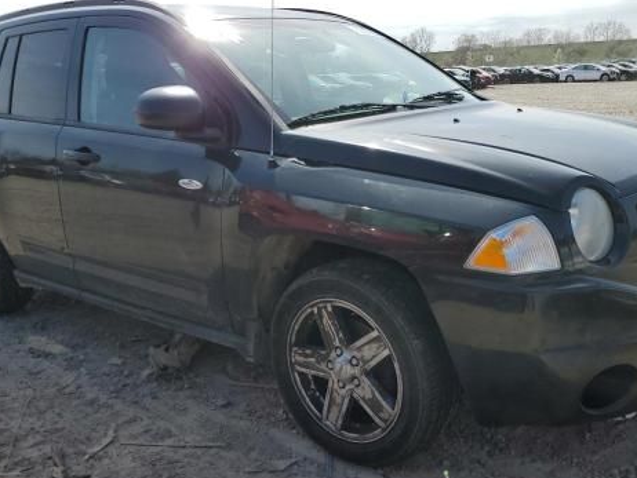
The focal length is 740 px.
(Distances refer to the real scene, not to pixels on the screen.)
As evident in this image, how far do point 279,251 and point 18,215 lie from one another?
6.82 feet

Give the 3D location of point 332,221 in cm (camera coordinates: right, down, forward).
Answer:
(6, -7, 280)

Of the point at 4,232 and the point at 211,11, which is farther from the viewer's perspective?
the point at 4,232

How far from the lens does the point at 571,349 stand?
243 cm

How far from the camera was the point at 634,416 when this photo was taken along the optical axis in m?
3.18

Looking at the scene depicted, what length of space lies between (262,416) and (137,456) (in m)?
0.60

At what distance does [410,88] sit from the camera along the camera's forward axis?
391 cm

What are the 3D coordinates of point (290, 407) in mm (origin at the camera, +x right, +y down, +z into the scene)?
(-122, 726, 3192)

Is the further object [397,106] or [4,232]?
[4,232]

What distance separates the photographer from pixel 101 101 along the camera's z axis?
3.84 m

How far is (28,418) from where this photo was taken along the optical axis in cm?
365

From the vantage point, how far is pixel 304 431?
3244 millimetres

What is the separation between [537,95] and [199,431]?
3383 cm

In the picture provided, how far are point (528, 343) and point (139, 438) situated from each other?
6.17 feet

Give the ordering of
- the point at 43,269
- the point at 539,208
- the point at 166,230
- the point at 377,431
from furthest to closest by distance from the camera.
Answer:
the point at 43,269 → the point at 166,230 → the point at 377,431 → the point at 539,208

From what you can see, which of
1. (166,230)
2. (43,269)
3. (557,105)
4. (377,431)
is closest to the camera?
(377,431)

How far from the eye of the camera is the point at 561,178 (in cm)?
254

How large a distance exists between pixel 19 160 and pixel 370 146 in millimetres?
2344

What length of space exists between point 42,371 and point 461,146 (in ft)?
9.01

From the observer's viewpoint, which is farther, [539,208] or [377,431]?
[377,431]

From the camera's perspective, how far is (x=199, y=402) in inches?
146

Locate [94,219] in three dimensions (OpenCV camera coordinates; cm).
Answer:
(-114, -10, 381)

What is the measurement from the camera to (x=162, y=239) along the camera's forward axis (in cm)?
347
